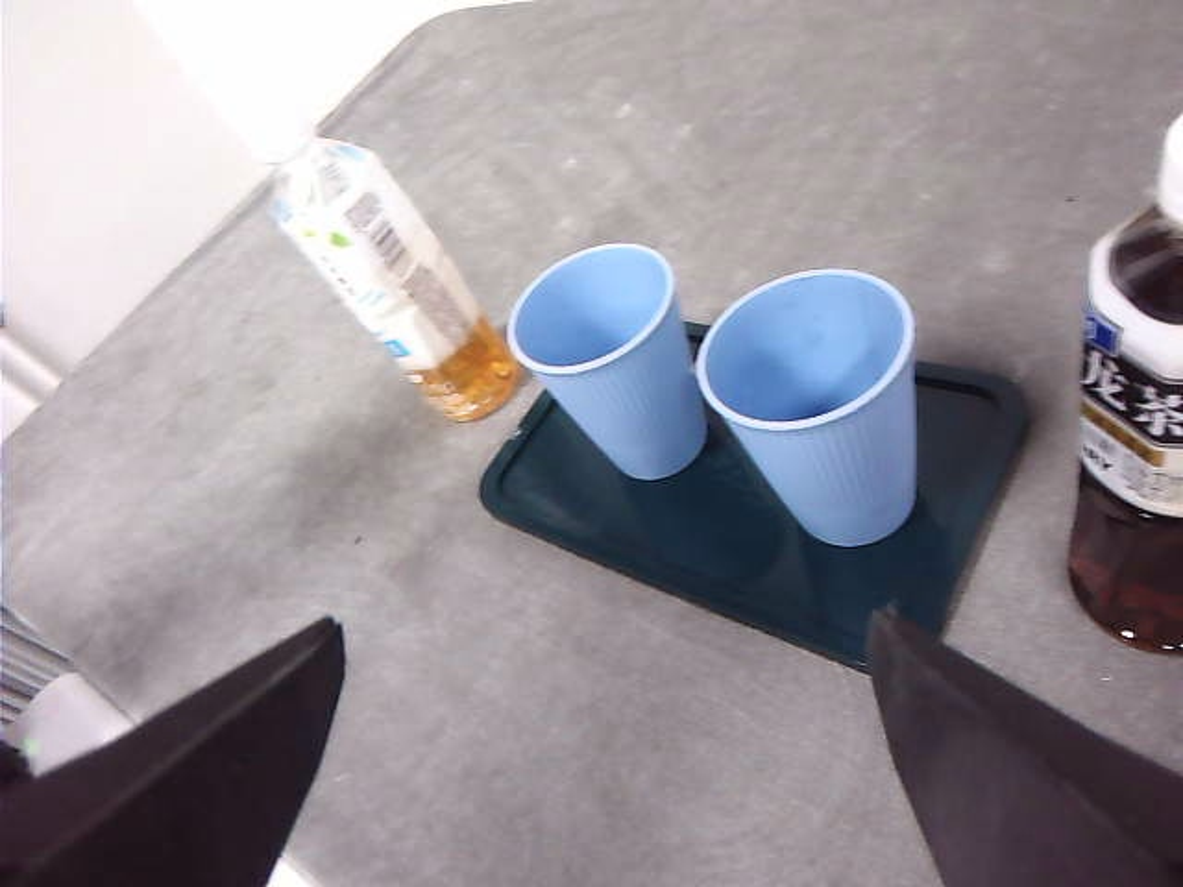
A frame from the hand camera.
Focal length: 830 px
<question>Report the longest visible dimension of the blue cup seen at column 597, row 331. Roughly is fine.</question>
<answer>12 cm.</answer>
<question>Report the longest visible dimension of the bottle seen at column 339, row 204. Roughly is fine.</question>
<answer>19 cm.</answer>
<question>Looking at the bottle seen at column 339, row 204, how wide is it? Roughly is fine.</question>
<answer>6 cm.</answer>
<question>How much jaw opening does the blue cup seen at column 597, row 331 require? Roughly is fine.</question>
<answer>7 cm.</answer>
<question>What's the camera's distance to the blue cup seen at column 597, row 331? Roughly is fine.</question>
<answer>43 cm.</answer>
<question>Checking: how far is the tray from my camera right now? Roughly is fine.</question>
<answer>42 cm.</answer>
